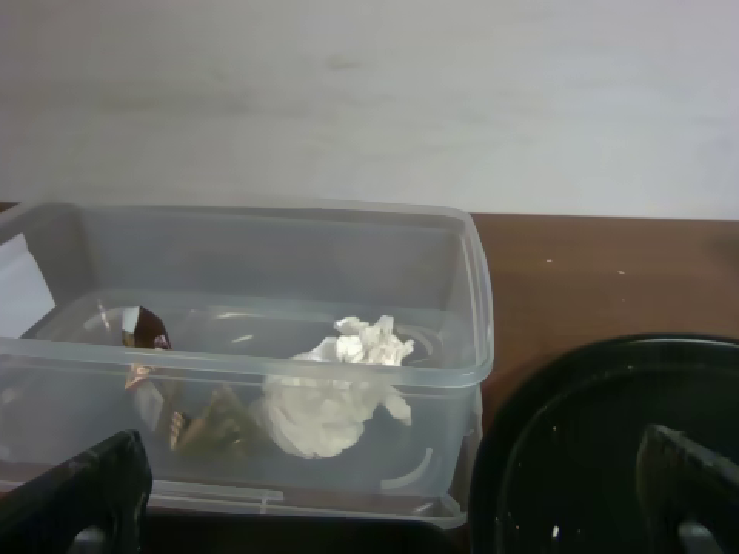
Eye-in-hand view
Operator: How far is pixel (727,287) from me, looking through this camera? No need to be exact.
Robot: About 0.48 metres.
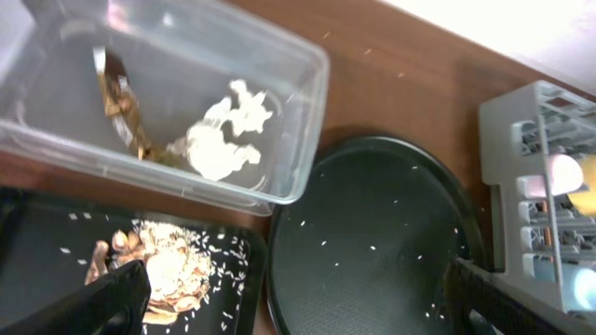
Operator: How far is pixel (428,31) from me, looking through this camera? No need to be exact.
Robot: About 0.59 metres.
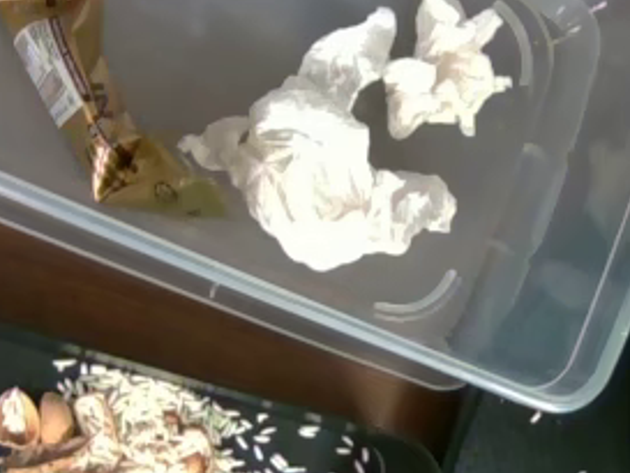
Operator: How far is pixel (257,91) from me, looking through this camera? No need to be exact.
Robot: About 0.30 metres.
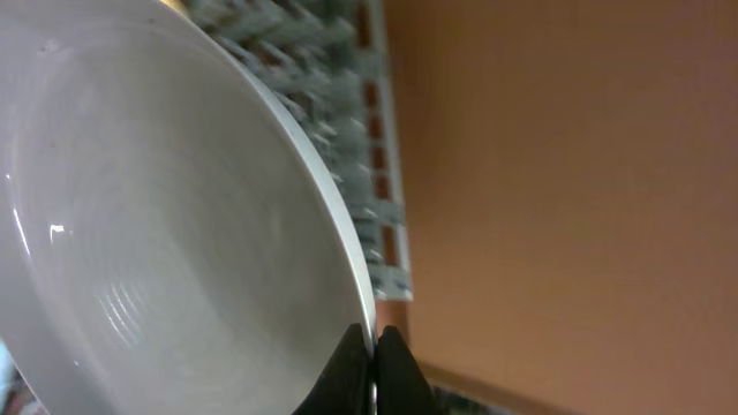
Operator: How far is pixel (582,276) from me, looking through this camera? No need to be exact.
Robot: About 0.49 metres.
